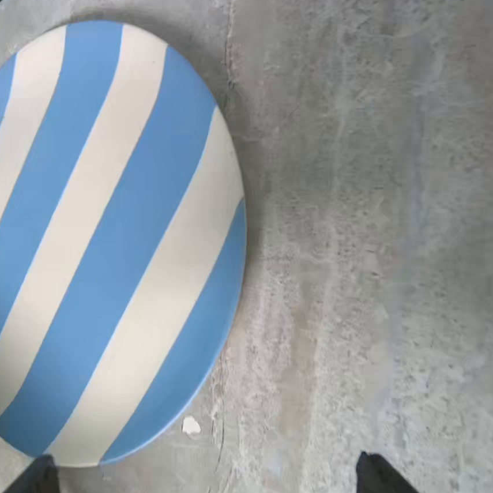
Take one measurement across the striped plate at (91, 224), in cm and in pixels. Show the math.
True size ≈ 19.7 cm
Opposite edges: (73, 465), (104, 21)
Size in the image = √((104 - 73)² + (465 - 21)²) = 445 px
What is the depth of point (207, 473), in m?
0.16
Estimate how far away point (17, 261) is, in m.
0.22
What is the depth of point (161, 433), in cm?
17.2
